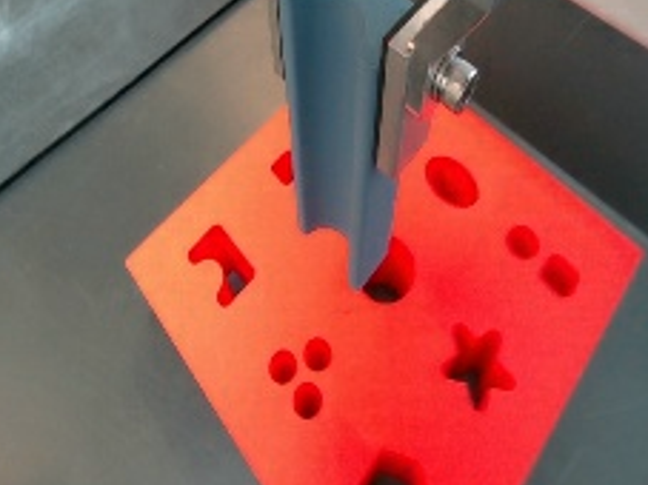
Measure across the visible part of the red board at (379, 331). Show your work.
Physical size ≈ 22.6 cm
Opposite edges: (250, 461), (542, 169)
Size in the image = √((542 - 250)² + (461 - 169)²) = 413 px
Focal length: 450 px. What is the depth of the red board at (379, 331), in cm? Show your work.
Depth = focal length · physical size / size in the image = 450 · 22.6 / 413 = 24.6 cm
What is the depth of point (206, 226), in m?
0.29
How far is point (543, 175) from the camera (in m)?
0.29
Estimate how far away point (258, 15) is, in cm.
45.3
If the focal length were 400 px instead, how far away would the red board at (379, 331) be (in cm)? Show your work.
Depth = focal length · physical size / size in the image = 400 · 22.6 / 413 = 21.9 cm
